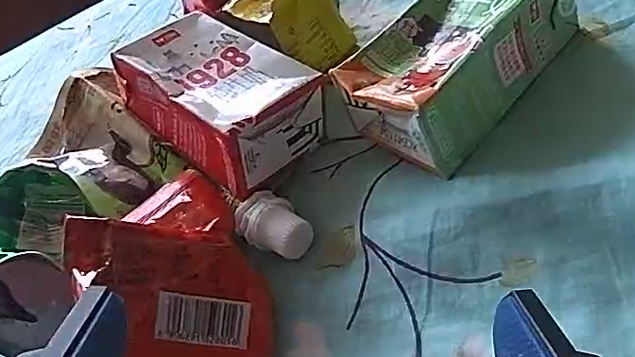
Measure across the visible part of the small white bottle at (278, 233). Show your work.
Actual size ≈ 2.8 cm
Edges: (244, 200), (303, 256)
Size in the image = √((303 − 244)² + (256 − 200)²) = 81 px
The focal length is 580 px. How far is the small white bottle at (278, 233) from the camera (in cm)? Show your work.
Depth = focal length × actual size ÷ size in the image = 580 × 2.8 ÷ 81 = 20.0 cm
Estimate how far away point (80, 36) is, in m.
0.453
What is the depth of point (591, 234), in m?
0.145
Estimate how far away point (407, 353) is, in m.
0.152
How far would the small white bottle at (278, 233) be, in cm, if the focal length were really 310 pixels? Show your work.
Depth = focal length × actual size ÷ size in the image = 310 × 2.8 ÷ 81 = 10.7 cm
